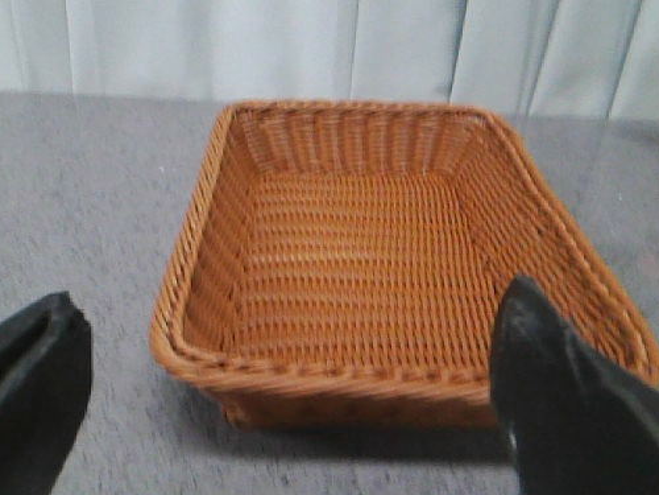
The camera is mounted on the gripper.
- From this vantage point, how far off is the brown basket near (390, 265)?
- It's roughly 457 mm from the lens.
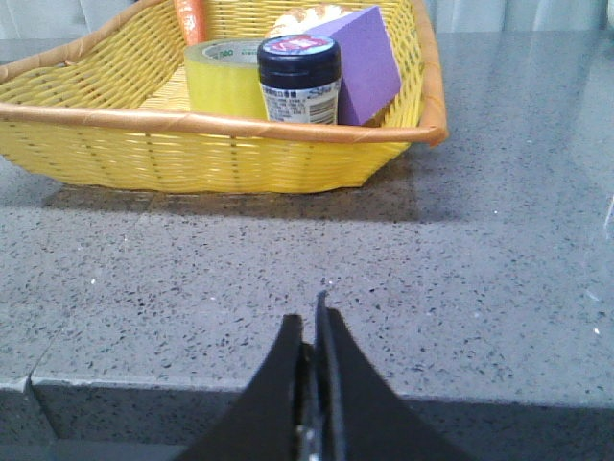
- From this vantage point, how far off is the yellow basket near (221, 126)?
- It's roughly 237 mm from the lens.
